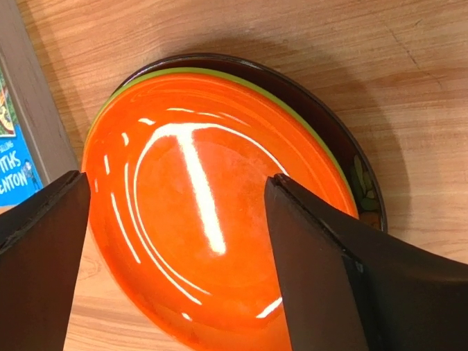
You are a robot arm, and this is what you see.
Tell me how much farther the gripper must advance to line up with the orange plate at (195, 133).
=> Looks like 4.5 cm.
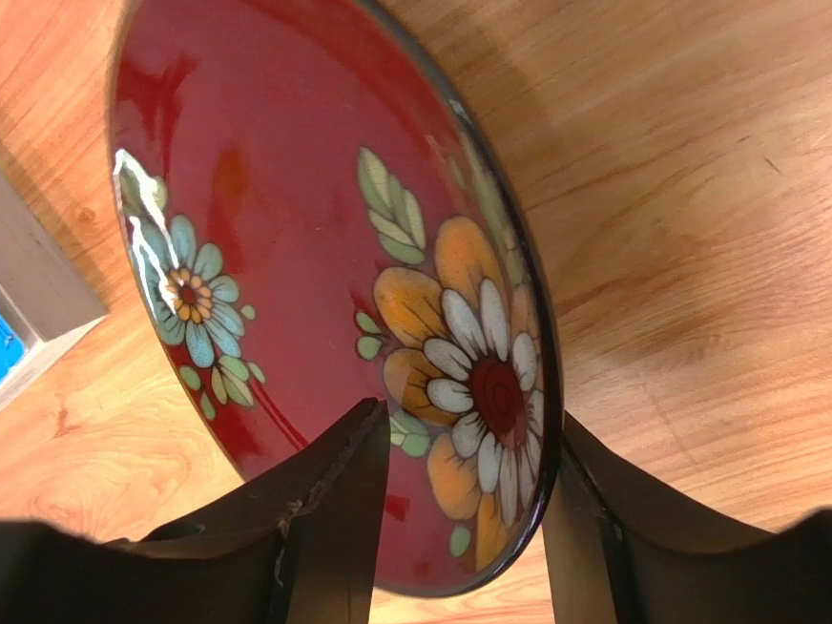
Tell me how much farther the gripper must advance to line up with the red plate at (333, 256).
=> Looks like 3.5 cm.
